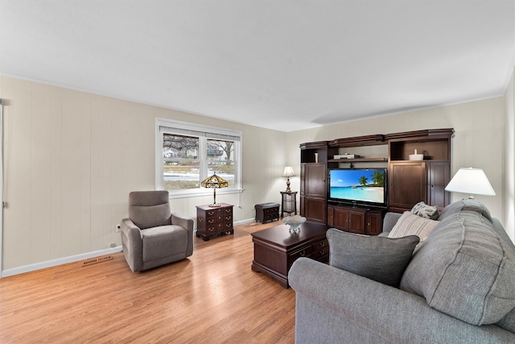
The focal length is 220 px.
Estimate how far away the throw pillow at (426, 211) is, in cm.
219.5
